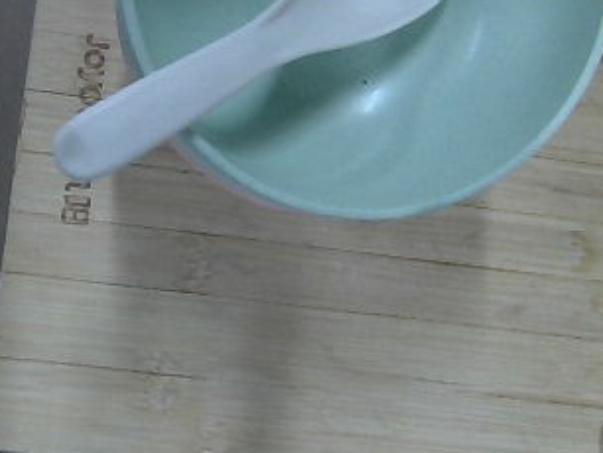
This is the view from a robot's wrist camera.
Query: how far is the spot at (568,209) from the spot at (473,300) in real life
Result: about 5.2 centimetres
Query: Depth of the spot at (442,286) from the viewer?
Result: about 35.5 centimetres
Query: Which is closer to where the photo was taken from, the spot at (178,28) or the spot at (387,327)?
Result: the spot at (178,28)
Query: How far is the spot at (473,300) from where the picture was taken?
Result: about 35.8 centimetres
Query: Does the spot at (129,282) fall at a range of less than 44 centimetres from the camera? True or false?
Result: true
